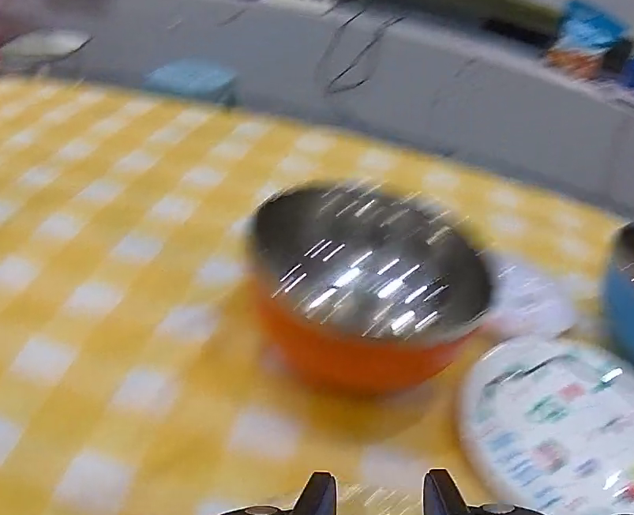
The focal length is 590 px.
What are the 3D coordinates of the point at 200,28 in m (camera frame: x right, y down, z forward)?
(-0.344, -0.670, 1.604)

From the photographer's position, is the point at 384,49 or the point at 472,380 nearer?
the point at 472,380

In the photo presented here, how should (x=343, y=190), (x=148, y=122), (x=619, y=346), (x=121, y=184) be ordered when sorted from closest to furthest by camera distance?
(x=343, y=190) < (x=619, y=346) < (x=121, y=184) < (x=148, y=122)

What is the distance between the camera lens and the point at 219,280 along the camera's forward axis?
13.74 inches

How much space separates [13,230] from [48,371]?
13.8 cm

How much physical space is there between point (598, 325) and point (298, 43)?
1.379 meters

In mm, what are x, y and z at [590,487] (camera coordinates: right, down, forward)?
(133, 111, 251)

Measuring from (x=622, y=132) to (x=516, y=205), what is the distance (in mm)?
1211

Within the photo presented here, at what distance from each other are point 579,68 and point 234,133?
141.8 cm

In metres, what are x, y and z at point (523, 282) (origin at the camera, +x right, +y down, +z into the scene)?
(0.143, 0.015, 0.394)

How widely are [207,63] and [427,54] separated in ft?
2.053

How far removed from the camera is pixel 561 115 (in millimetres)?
1501

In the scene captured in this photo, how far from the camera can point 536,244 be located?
17.93 inches

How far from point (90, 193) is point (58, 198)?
0.024m

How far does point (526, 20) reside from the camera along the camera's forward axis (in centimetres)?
162.2

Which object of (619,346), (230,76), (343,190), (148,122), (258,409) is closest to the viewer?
(258,409)

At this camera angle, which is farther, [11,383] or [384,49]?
[384,49]

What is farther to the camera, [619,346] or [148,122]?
[148,122]

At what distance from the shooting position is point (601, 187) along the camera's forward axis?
5.140 ft

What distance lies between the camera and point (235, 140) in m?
0.515

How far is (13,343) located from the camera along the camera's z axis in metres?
0.281

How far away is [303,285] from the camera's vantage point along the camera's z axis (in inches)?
11.61

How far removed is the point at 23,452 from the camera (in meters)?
0.228
